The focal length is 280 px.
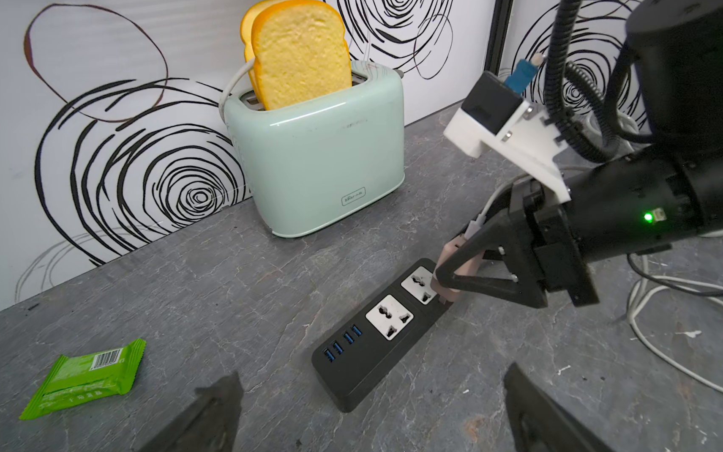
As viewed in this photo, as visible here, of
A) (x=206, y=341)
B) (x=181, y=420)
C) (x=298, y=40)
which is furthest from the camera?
(x=206, y=341)

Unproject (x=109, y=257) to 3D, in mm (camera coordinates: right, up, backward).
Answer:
(-372, -43, -432)

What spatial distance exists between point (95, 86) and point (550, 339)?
0.566 m

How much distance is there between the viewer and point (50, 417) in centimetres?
26.4

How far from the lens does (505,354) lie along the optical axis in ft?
0.862

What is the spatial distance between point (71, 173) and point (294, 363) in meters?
0.364

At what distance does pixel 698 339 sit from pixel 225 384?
0.396 meters

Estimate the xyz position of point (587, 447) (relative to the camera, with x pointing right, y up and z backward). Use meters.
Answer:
(0.050, -0.045, -0.060)

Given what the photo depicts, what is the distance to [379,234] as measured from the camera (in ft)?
1.286

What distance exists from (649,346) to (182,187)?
601mm

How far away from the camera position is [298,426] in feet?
0.781

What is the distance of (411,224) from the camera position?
1.315 ft

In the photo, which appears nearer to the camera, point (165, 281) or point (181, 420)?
point (181, 420)

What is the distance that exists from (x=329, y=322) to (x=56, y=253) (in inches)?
15.38

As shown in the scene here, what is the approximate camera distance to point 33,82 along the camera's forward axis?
1.042ft

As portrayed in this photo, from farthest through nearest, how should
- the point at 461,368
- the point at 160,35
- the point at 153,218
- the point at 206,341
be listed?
the point at 153,218
the point at 160,35
the point at 206,341
the point at 461,368

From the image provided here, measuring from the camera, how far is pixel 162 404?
0.862ft

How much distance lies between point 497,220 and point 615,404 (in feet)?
0.617

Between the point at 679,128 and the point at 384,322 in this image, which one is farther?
the point at 384,322

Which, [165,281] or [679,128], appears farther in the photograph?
[165,281]

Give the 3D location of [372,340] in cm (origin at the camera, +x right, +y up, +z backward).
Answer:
(1.0, -9.6, -25.3)

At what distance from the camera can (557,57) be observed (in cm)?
15.6

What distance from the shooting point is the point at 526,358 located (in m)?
0.258
